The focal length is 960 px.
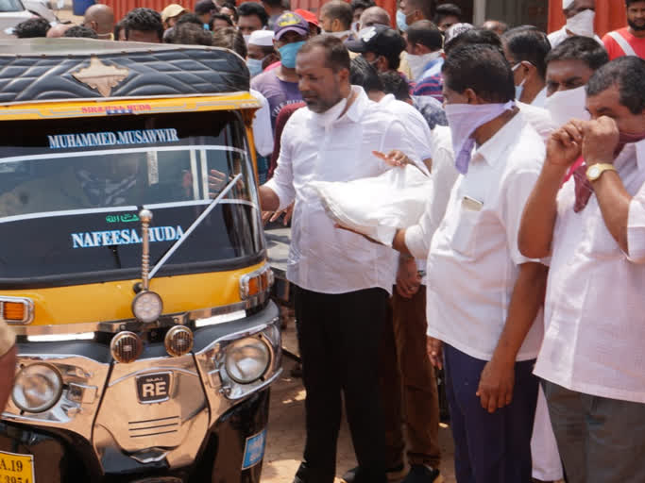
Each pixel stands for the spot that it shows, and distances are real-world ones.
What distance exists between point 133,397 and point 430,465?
6.63ft

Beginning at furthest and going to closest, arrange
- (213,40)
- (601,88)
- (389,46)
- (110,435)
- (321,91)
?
(213,40), (389,46), (321,91), (110,435), (601,88)

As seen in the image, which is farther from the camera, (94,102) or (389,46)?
(389,46)

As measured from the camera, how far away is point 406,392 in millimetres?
5127

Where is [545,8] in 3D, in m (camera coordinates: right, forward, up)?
(3.19, 13.81, 3.35)

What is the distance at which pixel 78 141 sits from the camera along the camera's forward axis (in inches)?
152

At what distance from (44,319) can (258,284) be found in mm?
885

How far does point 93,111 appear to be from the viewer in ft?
12.4

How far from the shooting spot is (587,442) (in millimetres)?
3138

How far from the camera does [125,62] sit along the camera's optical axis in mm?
3982

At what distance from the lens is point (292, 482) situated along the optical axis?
17.1 feet

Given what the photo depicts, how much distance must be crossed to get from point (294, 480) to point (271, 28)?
21.5ft

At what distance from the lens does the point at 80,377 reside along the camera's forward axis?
355cm

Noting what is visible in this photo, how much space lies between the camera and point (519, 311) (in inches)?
132

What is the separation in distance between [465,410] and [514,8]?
11.1 meters

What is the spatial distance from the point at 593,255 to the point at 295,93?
4.41 metres

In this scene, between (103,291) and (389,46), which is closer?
(103,291)

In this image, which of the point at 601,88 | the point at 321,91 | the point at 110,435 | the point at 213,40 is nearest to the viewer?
the point at 601,88

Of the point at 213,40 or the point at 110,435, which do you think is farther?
the point at 213,40

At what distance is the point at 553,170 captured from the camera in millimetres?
3082

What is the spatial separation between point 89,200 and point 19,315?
55 cm

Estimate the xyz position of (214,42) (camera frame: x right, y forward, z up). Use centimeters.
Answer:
(-90, 807, 166)

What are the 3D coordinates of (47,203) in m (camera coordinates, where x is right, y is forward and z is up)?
(-1.08, 3.78, 0.15)
